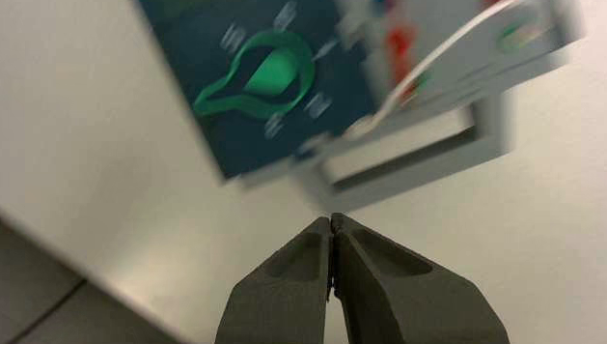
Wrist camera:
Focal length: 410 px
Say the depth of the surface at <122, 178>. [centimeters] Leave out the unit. 36.2
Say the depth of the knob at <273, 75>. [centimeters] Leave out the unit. 21.7
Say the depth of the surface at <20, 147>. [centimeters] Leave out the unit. 36.3
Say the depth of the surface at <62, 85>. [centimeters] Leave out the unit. 34.2
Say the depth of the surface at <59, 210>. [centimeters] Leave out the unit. 37.9
